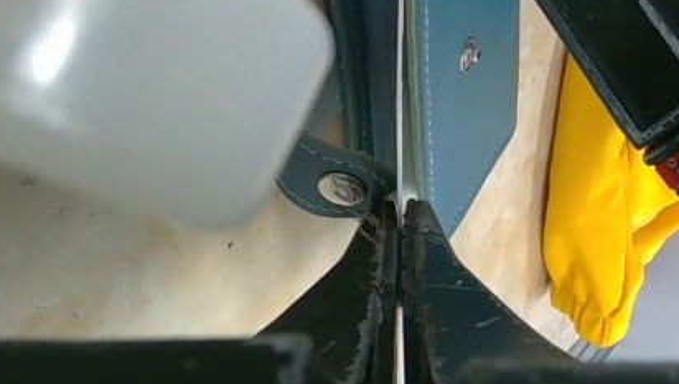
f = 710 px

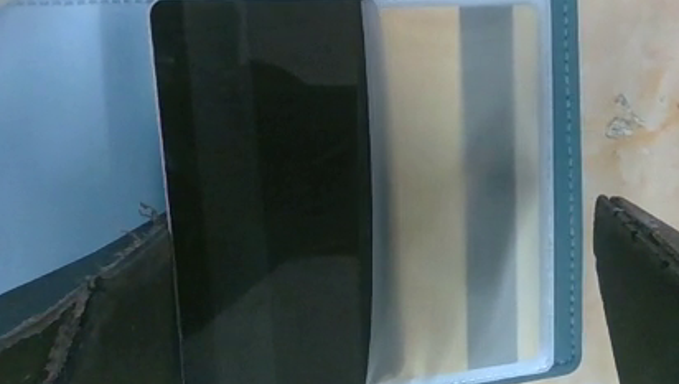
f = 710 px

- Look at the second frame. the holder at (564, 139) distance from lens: 17.9 cm
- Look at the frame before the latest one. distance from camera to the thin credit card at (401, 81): 15.3 cm
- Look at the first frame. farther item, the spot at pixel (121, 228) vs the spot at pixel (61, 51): the spot at pixel (121, 228)
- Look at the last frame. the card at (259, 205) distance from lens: 14.2 cm
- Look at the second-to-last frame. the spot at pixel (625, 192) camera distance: 32.7 cm
